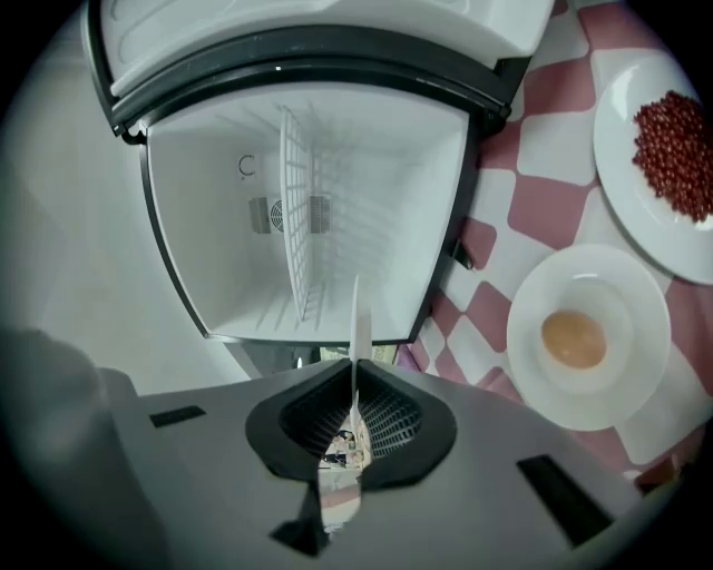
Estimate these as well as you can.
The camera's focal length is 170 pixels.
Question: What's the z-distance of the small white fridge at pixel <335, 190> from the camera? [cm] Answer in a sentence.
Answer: The depth is 35.3 cm.

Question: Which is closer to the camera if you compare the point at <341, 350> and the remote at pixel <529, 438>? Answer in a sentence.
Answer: I can't spot any remote.

